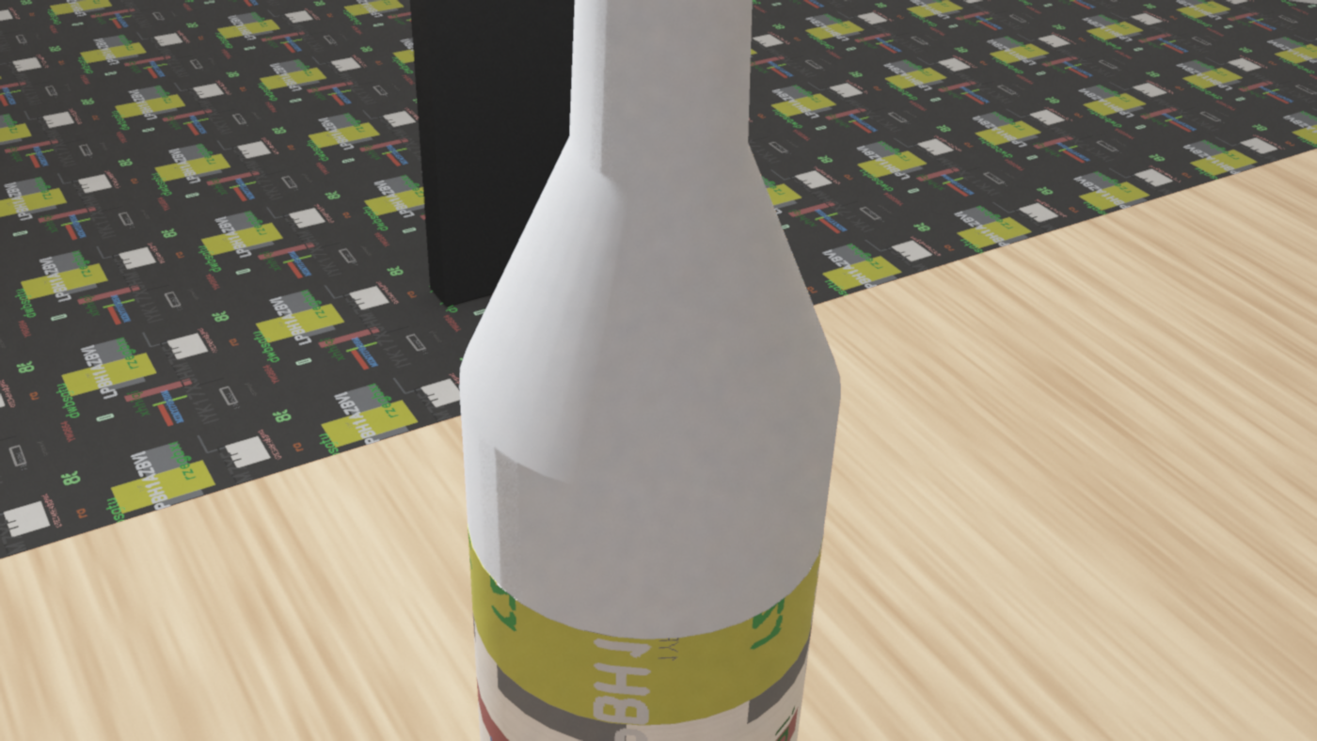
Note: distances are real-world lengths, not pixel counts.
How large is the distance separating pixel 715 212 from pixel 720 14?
0.113 ft

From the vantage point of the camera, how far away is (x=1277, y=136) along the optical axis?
91.21 inches

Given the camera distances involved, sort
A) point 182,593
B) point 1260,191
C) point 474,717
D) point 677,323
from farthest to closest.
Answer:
point 1260,191 → point 182,593 → point 474,717 → point 677,323

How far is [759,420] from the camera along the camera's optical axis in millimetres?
264

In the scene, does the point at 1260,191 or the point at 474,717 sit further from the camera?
the point at 1260,191

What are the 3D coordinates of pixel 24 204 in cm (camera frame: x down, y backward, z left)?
(-23.0, -201.9, 87.6)

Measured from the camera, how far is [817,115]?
2329mm

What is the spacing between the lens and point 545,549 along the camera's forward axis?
0.275 meters

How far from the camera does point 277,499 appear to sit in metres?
0.539

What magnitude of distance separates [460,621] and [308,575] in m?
0.059

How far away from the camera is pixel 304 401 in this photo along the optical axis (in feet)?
5.488

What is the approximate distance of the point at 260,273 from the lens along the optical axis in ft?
6.211

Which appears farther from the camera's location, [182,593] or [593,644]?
[182,593]

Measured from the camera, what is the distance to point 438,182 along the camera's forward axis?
5.691 ft

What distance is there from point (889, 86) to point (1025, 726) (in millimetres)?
2070

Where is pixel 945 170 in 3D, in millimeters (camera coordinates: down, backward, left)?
(-299, -2187, -430)

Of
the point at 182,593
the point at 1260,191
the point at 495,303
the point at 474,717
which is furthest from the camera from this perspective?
the point at 1260,191

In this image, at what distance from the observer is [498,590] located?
0.294 m

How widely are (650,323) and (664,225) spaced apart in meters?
0.017

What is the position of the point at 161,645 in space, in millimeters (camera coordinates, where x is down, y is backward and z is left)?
(90, -478, 163)

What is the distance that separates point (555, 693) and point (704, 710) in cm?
3.0

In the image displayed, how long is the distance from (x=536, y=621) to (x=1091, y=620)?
27.6 cm

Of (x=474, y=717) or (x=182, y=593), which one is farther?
(x=182, y=593)
